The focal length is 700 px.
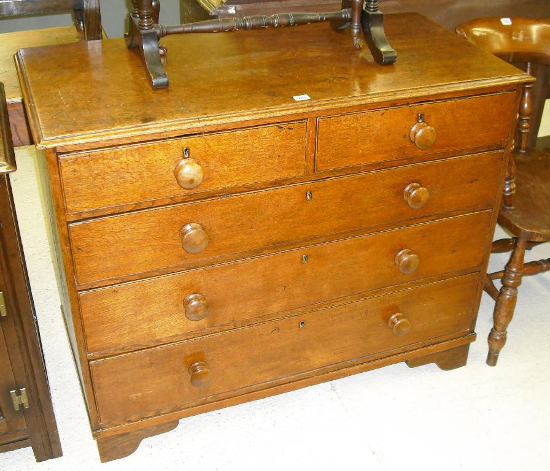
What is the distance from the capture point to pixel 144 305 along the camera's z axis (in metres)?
1.80

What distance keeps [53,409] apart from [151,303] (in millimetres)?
639

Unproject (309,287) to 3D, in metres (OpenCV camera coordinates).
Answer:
(0.10, 0.15, 1.97)

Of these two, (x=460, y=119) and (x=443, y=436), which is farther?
(x=443, y=436)

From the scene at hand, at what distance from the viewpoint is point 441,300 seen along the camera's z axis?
2195 mm

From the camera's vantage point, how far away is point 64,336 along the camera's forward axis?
2.54m

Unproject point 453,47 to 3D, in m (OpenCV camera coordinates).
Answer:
(0.51, -0.54, 2.00)

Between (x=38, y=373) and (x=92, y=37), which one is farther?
(x=92, y=37)

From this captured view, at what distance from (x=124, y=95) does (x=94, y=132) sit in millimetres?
201

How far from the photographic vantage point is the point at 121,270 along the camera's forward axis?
5.62 ft

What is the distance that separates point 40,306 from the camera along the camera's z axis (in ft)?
8.80

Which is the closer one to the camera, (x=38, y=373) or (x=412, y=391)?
(x=38, y=373)

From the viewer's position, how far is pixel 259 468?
6.81ft

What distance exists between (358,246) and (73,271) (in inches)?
30.5

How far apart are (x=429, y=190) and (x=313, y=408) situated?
0.82 m

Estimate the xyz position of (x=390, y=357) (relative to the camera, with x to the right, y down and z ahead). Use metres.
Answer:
(0.37, 0.39, 2.24)

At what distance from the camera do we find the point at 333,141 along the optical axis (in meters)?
1.73

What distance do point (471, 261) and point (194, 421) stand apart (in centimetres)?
101

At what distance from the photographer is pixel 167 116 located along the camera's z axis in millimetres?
1577

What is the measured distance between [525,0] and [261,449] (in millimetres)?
1991

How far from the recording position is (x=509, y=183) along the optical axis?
7.15 feet
